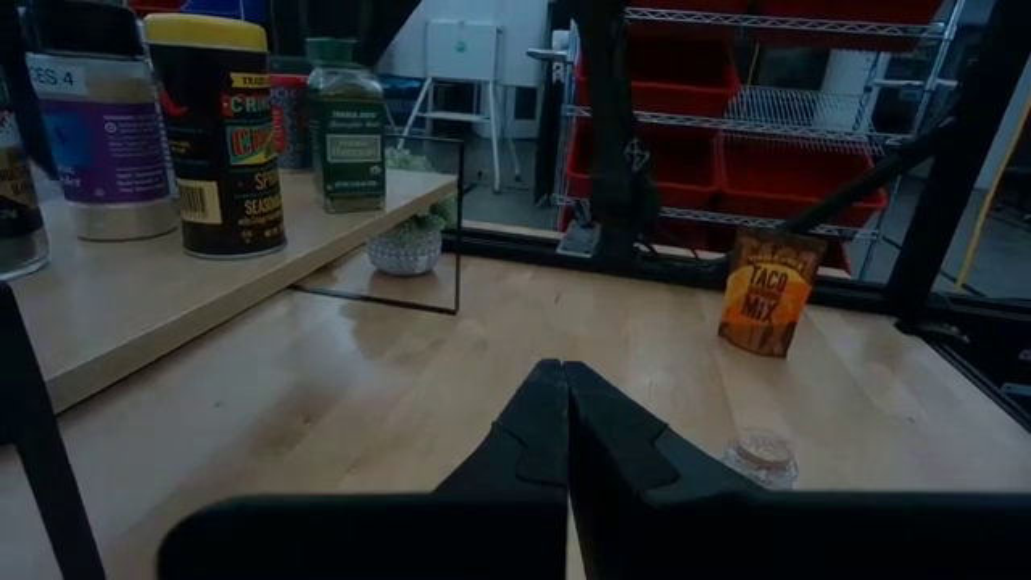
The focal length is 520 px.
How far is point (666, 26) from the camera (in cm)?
172.0
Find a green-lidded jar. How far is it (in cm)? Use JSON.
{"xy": [345, 89], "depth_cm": 32.0}
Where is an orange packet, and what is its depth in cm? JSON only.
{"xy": [778, 256], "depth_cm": 49.3}
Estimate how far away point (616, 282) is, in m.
0.696
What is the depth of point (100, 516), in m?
0.288
